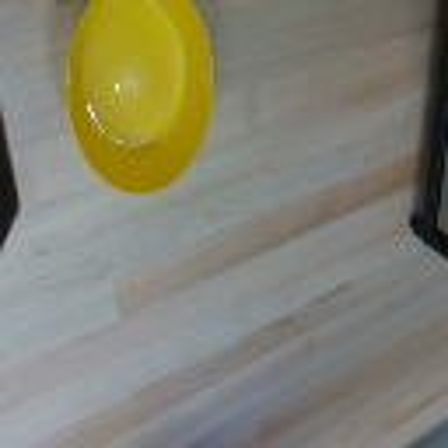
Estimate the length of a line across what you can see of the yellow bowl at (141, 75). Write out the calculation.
Actual span ≈ 11.8 cm
Edge pixels: (68, 96), (211, 96)
Span in the image = 211 - 68 = 143 px
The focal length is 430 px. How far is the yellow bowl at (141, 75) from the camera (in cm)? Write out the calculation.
Distance from the camera = focal length · actual span / span in the image = 430 · 11.8 / 143 = 35.5 cm
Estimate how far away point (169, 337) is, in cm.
46.5
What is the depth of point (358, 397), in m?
0.62
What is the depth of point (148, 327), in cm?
45.1
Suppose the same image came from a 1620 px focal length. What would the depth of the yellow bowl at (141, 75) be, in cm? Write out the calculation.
Distance from the camera = focal length · actual span / span in the image = 1620 · 11.8 / 143 = 133.7 cm
